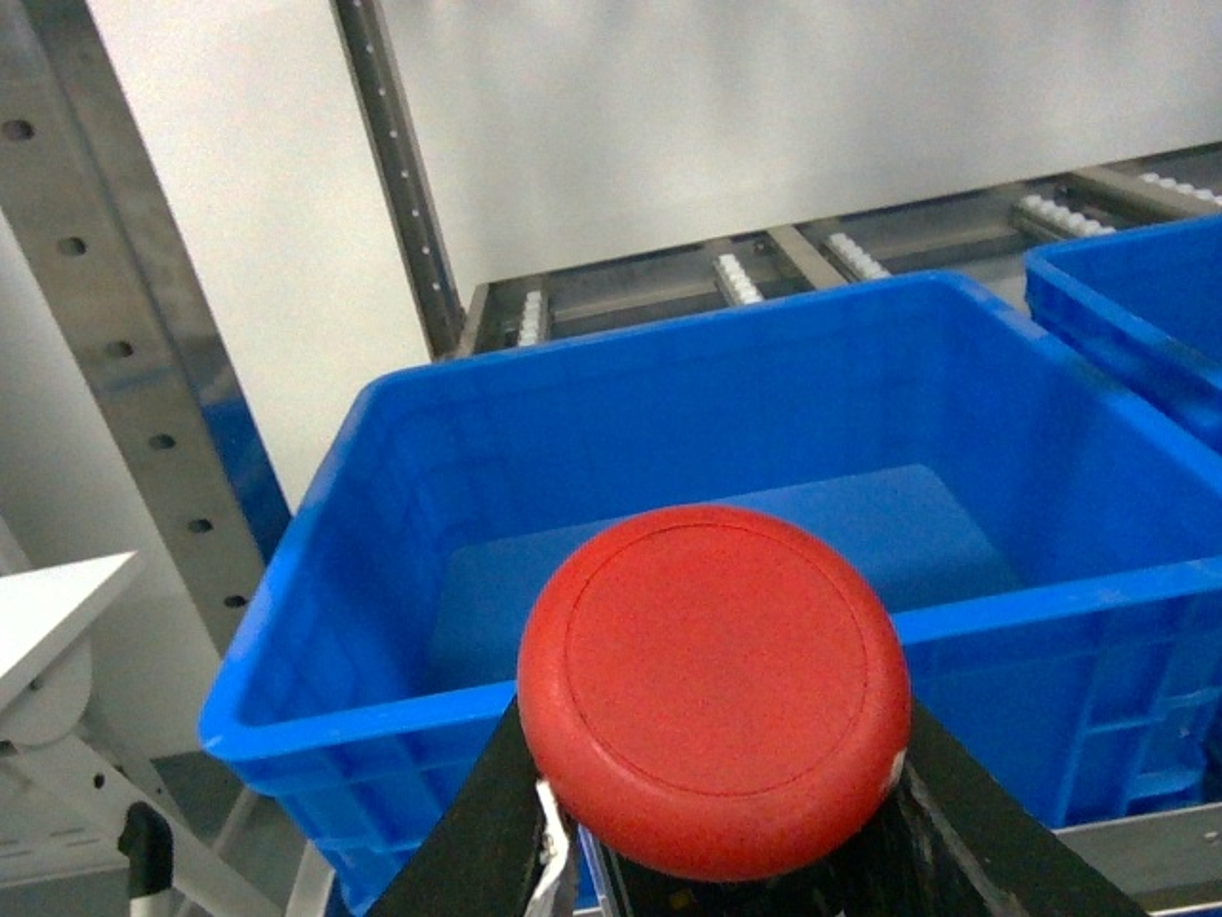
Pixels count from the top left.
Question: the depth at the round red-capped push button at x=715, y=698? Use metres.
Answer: 0.066

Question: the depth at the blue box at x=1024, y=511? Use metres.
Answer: 0.483

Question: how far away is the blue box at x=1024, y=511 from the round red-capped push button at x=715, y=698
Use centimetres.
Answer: 48.4

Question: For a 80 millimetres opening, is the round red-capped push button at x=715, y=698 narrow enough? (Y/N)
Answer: Y

